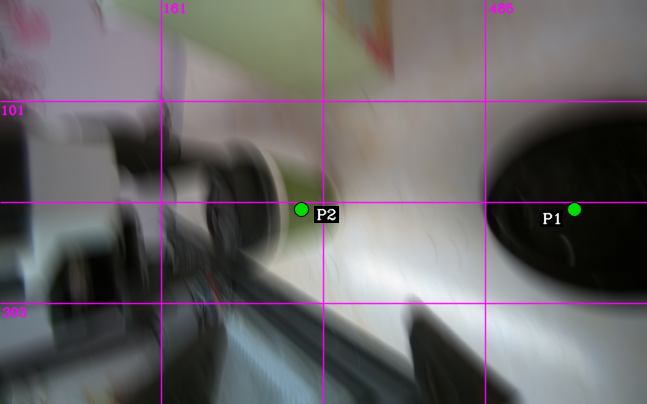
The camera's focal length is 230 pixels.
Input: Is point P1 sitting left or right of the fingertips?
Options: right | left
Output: right
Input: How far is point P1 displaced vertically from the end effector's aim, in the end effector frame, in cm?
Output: up by 2.0 cm
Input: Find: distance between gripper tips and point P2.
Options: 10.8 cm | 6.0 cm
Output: 10.8 cm
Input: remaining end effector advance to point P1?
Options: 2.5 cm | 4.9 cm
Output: 4.9 cm
